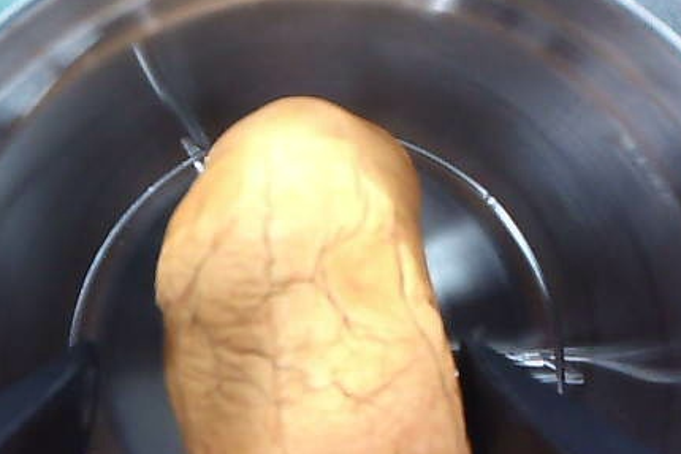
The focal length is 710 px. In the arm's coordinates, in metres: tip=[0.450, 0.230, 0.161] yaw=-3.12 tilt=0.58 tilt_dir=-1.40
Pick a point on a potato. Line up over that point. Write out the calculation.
Potato: pixel (312, 377)
Spot straight below the gripper: (283, 363)
Offset right in the image: about 0.006 m
Offset up in the image: about 0.000 m
Image right, in the arm's axes = (cos(yaw), sin(yaw)) = (cos(-3.12), sin(-3.12)) = (-1.000, -0.022)
Image up, in the arm's axes = (-sin(yaw), cos(yaw)) = (0.022, -1.000)
Move = offset right * image right + offset up * image up = 0.006 * (-1.000, -0.022) + 0.000 * (0.022, -1.000) = (-0.006, 0.000) m
Goal = tip + move = (0.450, 0.230) + (-0.006, 0.000) = (0.444, 0.230) m
Distance to move = sqrt((-0.006)^2 + 0.000^2) = 0.006 m
Lined up to begin with (within 0.02 m)? 0.006 < 0.02, so yes
